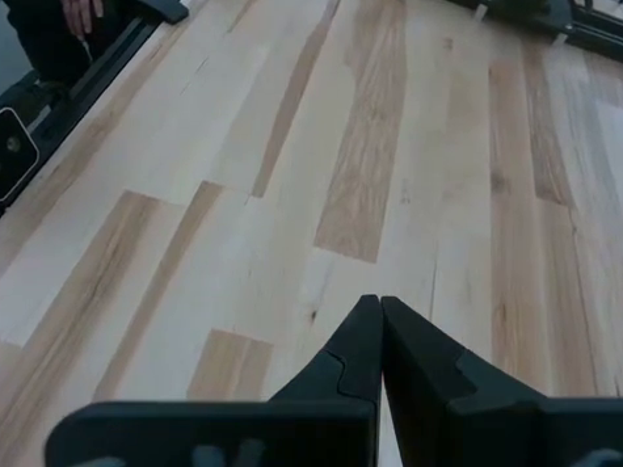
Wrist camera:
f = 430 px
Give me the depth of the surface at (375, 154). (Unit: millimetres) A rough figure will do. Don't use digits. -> three hundred forty-six millimetres
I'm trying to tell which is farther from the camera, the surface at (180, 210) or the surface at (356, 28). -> the surface at (356, 28)
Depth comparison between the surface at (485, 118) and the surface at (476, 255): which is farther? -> the surface at (485, 118)
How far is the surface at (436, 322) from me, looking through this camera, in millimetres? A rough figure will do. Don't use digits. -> two hundred seventy-four millimetres
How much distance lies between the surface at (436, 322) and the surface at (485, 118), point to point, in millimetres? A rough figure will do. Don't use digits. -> two hundred twenty-seven millimetres
